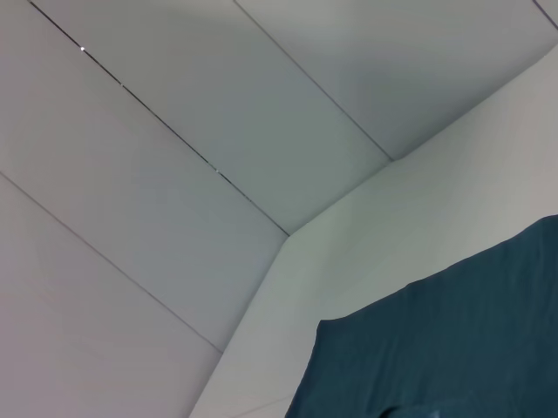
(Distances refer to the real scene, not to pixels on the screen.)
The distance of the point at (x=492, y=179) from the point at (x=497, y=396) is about 37.5 cm.
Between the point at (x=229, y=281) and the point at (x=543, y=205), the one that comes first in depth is the point at (x=543, y=205).
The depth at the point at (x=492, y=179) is 74.2 cm.
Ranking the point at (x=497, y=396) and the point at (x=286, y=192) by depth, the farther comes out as the point at (x=286, y=192).
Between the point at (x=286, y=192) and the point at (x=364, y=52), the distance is 41.5 cm.
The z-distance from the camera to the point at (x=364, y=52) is 106.0 cm.
